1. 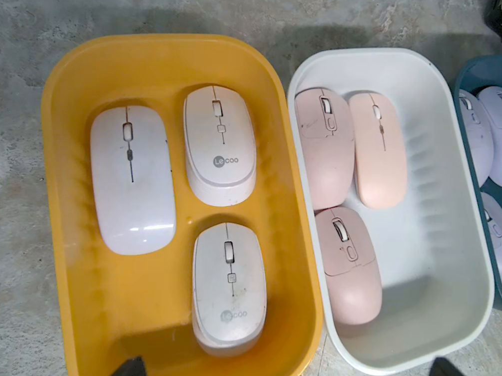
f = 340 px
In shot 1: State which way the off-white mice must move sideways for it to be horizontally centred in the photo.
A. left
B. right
B.
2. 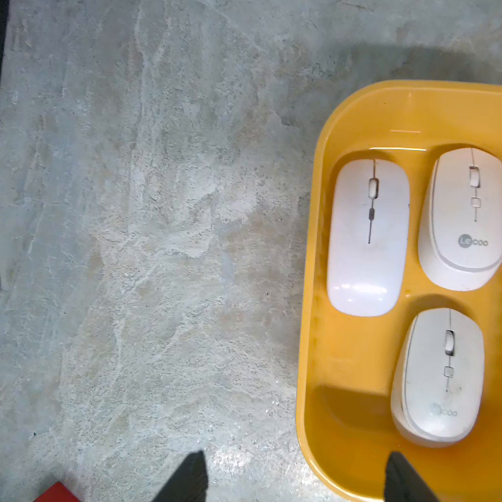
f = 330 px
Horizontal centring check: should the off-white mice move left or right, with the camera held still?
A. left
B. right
A.
